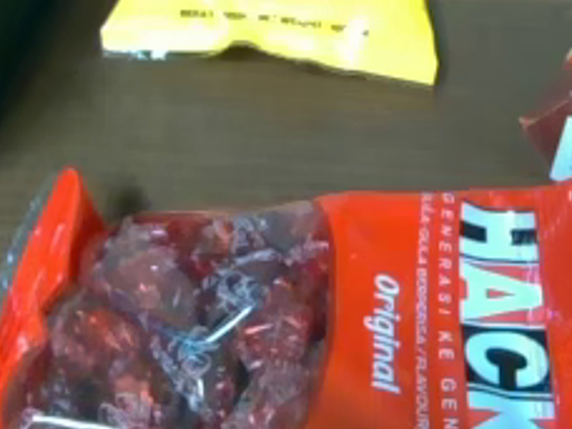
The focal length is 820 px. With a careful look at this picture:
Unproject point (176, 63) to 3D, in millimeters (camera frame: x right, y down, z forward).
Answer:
(-36, -52, 284)

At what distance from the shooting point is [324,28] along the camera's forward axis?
0.266 metres

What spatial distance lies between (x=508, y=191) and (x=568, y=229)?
0.068 ft

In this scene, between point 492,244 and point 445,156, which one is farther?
point 445,156

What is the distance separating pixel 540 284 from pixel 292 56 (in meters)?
0.115

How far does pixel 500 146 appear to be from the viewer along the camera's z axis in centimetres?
25.6

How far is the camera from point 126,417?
183mm

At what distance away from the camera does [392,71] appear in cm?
26.7

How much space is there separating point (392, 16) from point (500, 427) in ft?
0.473

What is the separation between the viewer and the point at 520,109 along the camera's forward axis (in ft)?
0.866

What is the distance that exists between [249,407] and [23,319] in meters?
0.060

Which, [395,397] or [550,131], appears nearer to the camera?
[395,397]

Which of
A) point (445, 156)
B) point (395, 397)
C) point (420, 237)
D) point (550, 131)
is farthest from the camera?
point (445, 156)

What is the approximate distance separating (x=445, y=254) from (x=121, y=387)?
0.084m

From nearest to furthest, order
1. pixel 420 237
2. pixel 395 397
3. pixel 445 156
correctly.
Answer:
pixel 395 397 < pixel 420 237 < pixel 445 156

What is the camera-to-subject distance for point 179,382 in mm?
185

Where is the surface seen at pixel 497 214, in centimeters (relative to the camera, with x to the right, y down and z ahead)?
(5.8, 0.0, 21.7)

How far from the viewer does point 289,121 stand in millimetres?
266

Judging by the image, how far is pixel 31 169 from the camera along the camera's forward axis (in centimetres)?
26.3

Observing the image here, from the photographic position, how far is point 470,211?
0.216m

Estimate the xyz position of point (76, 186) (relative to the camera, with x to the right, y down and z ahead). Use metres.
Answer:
(-0.055, -0.007, 0.224)

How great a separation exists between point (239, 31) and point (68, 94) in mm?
61
